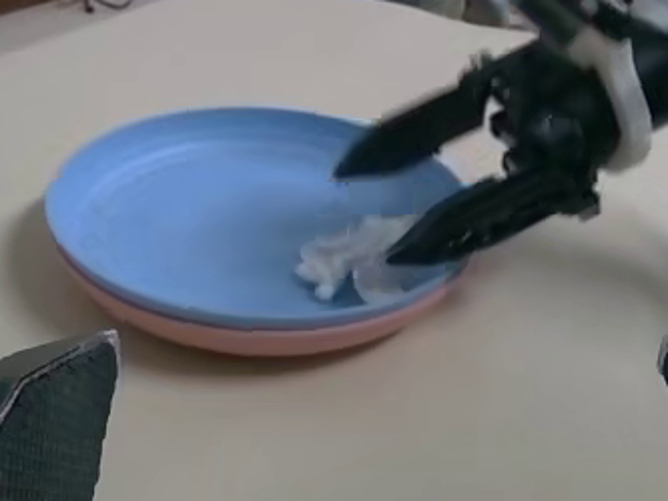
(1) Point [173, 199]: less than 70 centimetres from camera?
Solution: yes
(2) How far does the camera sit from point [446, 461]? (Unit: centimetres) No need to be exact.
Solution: 27
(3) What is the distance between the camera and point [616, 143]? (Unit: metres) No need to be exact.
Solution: 0.32
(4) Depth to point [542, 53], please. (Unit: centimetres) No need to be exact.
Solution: 33
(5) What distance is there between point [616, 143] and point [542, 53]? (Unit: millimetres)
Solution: 47
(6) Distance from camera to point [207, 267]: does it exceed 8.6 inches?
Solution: yes
